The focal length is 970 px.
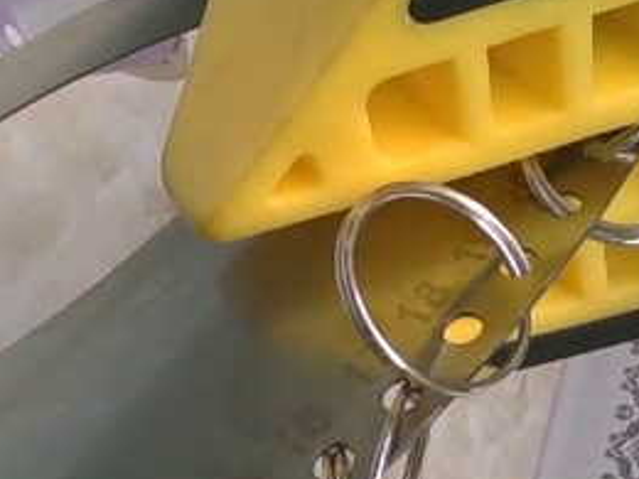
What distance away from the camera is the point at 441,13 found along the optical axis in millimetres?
92

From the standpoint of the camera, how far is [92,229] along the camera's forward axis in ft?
1.212

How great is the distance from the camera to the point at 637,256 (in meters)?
0.122

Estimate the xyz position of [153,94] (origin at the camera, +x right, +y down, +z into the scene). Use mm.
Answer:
(-67, -59, 395)

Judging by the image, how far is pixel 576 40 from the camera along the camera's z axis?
96 mm

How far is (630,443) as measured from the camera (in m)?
0.748

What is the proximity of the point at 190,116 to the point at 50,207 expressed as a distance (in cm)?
25.4

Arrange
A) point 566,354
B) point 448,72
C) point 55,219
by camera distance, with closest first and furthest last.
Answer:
point 448,72
point 566,354
point 55,219

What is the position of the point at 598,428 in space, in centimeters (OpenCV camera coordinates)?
(22.4, 15.2, 76.6)

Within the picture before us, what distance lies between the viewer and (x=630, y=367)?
2.580 ft

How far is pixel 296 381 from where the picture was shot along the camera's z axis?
4.42 inches

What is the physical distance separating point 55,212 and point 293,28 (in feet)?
0.894

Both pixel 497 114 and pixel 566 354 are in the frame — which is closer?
pixel 497 114

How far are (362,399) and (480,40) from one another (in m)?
0.041

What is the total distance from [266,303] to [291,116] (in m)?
0.029

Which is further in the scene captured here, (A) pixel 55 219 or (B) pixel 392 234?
(A) pixel 55 219

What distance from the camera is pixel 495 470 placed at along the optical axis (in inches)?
26.30
